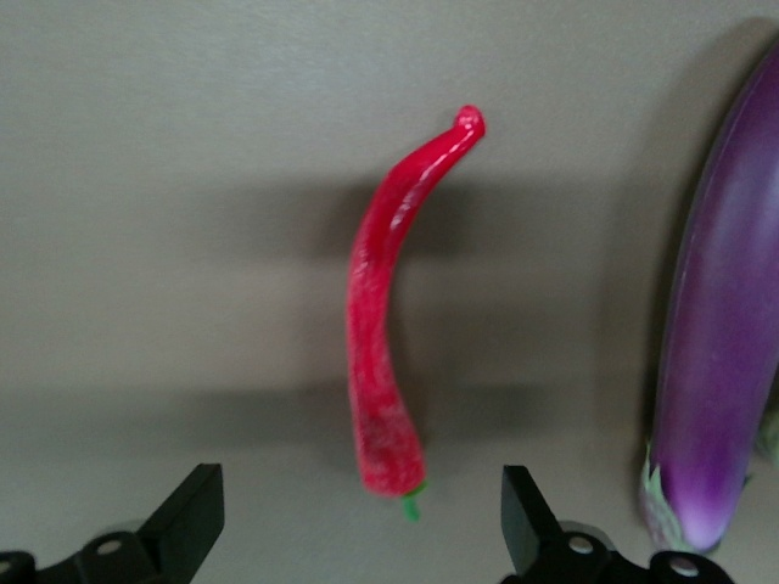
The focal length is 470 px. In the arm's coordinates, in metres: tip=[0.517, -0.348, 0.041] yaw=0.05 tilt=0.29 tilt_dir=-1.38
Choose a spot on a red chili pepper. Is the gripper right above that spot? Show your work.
Red chili pepper: pixel (391, 461)
Spot straight below the gripper: (364, 417)
Error right in the image ≈ 0.011 m
Error up in the image ≈ -0.023 m
Image right, in the arm's axes = (cos(yaw), sin(yaw)) = (cos(0.05), sin(0.05)) = (0.999, 0.050)
Image up, in the arm's axes = (-sin(yaw), cos(yaw)) = (-0.050, 0.999)
Move = error right · image right + error up · image up = 0.011 · (0.999, 0.050) + (-0.023) · (-0.050, 0.999) = (0.012, -0.022) m
Goal = tip + move = (0.517, -0.348) + (0.012, -0.022) = (0.529, -0.370) m
Length of the move = √(0.012² + (-0.022)²) = 0.025 m
Lined up (within 0.02 m)? 0.025 ≥ 0.02, so no
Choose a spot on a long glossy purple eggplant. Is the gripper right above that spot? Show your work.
Long glossy purple eggplant: pixel (721, 343)
Spot straight below the gripper: (364, 417)
Error right in the image ≈ 0.139 m
Error up in the image ≈ 0.033 m
Image right, in the arm's axes = (cos(yaw), sin(yaw)) = (cos(0.05), sin(0.05)) = (0.999, 0.050)
Image up, in the arm's axes = (-sin(yaw), cos(yaw)) = (-0.050, 0.999)
Move = error right · image right + error up · image up = 0.139 · (0.999, 0.050) + 0.033 · (-0.050, 0.999) = (0.137, 0.040) m
Goal = tip + move = (0.517, -0.348) + (0.137, 0.040) = (0.654, -0.308) m
Length of the move = √(0.137² + 0.040²) = 0.143 m
Lined up (within 0.02 m)? 0.143 ≥ 0.02, so no
